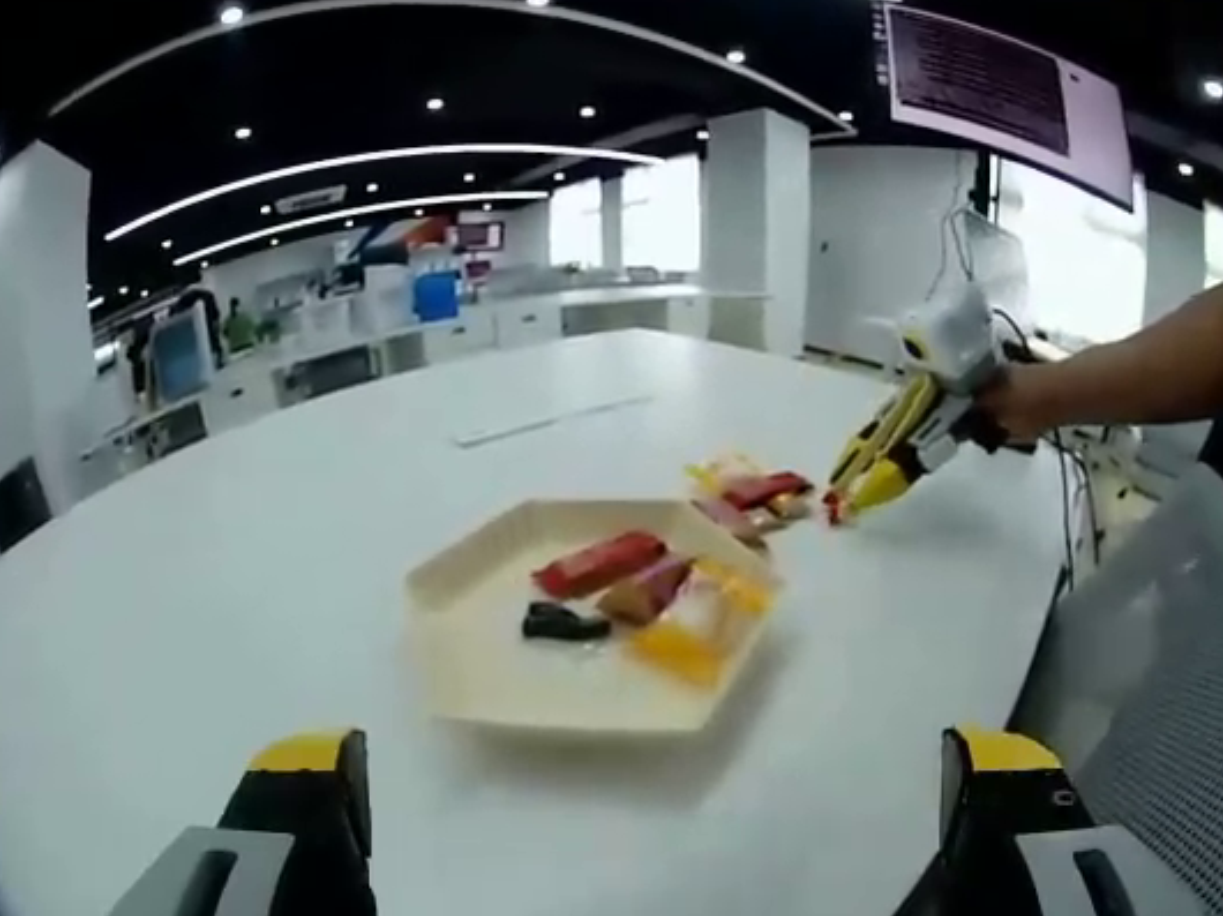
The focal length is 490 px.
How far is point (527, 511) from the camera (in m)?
0.344
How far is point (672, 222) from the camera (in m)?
5.020
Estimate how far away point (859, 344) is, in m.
4.509
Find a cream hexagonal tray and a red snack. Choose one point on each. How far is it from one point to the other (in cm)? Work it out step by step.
Cream hexagonal tray: at (494, 679), depth: about 23.5 cm
Red snack: at (621, 554), depth: about 31.6 cm
Gap in the image plane: about 8.7 cm
Depth gap = 31.6 - 23.5 = 8.1 cm
Distance = sqrt(gap in the image plane^2 + depth gap^2) = sqrt(8.7^2 + 8.1^2) = 11.9 cm
